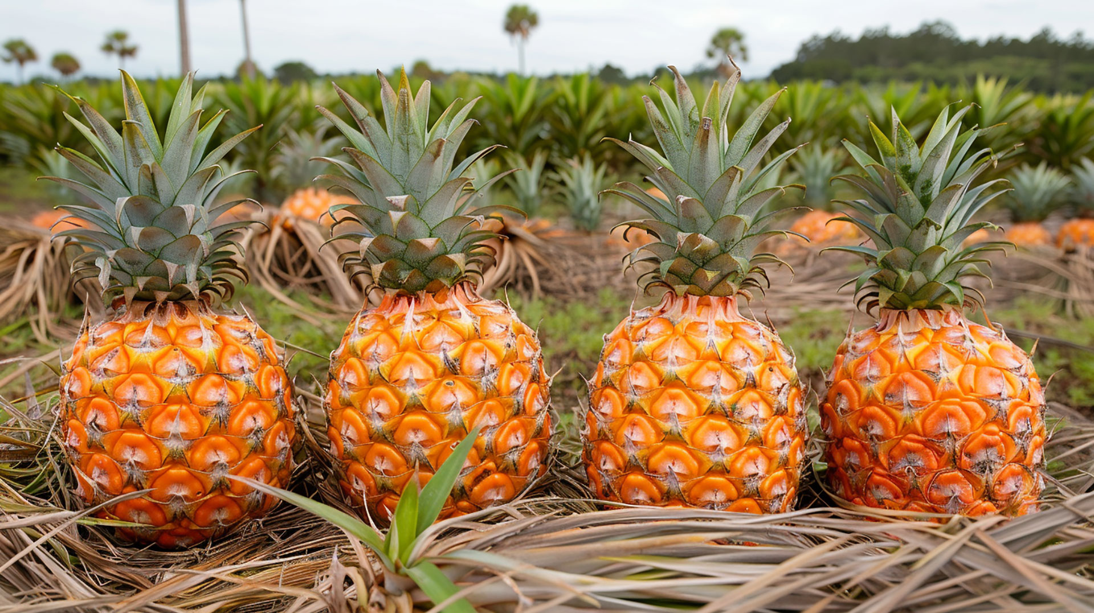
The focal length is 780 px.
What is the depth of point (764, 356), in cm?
42.4
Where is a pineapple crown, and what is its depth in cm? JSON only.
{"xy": [705, 194], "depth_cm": 42.8}
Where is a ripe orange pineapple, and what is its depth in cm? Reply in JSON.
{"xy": [168, 335], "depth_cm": 43.8}
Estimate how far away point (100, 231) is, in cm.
43.1
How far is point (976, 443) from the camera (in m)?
0.421
